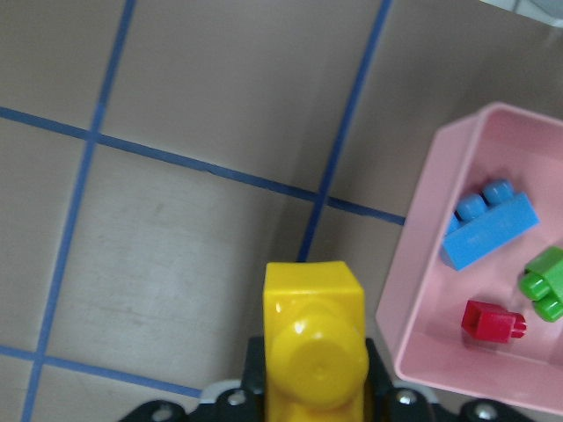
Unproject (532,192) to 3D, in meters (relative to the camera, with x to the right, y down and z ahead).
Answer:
(0.260, -0.021, 0.425)

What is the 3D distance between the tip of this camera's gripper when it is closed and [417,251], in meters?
0.238

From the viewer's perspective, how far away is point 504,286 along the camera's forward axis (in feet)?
1.436

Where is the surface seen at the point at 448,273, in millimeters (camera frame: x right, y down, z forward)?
(174, 65, 433)

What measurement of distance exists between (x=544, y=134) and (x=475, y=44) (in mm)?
117

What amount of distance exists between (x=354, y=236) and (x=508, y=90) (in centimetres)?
21.6

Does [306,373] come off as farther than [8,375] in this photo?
No

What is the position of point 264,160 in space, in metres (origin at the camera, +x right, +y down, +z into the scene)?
(-0.020, -0.053, 0.411)

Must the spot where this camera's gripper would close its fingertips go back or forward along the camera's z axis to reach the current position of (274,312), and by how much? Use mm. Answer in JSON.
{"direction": "back", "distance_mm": 25}

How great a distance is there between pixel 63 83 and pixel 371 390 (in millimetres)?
400

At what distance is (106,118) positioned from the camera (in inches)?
15.67

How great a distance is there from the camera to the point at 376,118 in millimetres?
409

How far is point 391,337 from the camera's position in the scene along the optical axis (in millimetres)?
369

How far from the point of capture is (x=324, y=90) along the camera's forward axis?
404 millimetres

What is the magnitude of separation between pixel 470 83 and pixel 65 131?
0.403 meters

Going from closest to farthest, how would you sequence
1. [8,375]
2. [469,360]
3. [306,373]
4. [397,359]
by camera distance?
[306,373] < [397,359] < [469,360] < [8,375]

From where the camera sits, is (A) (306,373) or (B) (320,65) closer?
(A) (306,373)

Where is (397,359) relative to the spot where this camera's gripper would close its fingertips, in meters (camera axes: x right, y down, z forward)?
(0.082, 0.064, 0.178)

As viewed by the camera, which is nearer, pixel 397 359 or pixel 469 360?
pixel 397 359

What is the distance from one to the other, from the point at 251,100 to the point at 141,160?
124 mm

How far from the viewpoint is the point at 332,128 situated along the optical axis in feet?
1.342

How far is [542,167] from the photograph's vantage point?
1.386 ft

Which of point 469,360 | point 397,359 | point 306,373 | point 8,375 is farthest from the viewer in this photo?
point 8,375

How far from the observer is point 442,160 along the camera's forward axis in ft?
1.234

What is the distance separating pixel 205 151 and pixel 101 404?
11.51 inches

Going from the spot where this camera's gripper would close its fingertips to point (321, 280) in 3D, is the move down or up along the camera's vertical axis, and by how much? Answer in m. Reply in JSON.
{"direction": "up", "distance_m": 0.034}

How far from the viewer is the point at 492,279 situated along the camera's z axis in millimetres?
436
